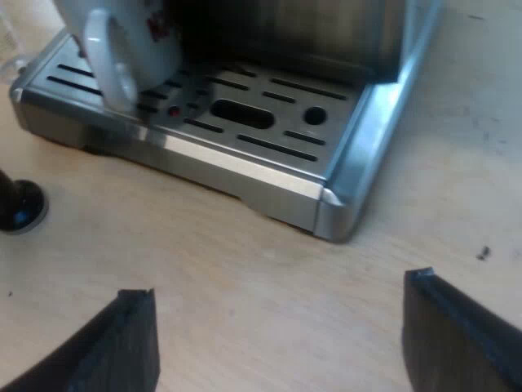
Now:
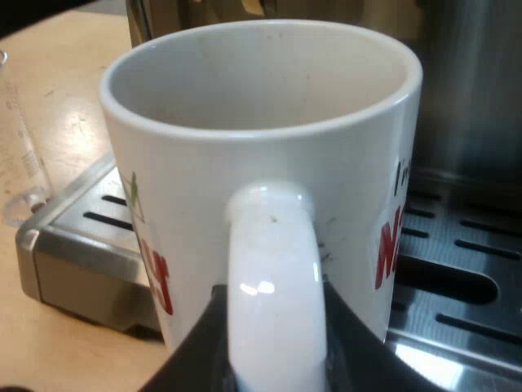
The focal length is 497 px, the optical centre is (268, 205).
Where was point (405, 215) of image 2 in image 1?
[240, 76]
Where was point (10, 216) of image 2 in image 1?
[5, 77]
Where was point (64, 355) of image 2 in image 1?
[50, 163]
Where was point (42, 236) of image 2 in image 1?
[24, 93]
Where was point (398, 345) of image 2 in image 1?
[214, 150]
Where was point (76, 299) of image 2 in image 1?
[51, 130]
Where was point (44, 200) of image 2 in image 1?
[26, 64]
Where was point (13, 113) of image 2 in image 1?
out of view
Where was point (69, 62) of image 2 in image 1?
out of view
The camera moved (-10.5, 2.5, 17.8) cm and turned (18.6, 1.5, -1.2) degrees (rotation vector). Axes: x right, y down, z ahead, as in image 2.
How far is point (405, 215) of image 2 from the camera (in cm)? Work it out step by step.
Match in image 1: (240, 76)
Lens distortion: small
Without the rotation = (240, 76) rotated by (-18.6, -1.5, 1.2) degrees = (229, 239)
Parallax in x = 229 - 405 = -176 px
Pixels from centre = 229 - 268 = -39 px
Depth = (focal length * move right - pixels from centre * move ahead) / parallax = (497 * (-10.5) - (-39) * 17.8) / (-176) = (-5218.5 - (-694.2)) / (-176) = -4524.3 / (-176) = 25.7 cm
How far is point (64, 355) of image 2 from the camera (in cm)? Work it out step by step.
Match in image 1: (50, 163)
Lens distortion: small
Without the rotation = (50, 163) rotated by (-18.6, -1.5, 1.2) degrees = (28, 322)
Parallax in x = 28 - 64 = -36 px
Pixels from centre = 28 - 268 = -240 px
Depth = (focal length * move right - pixels from centre * move ahead) / parallax = (497 * (-10.5) - (-240) * 17.8) / (-36) = (-5218.5 - (-4272)) / (-36) = -946.5 / (-36) = 26.3 cm
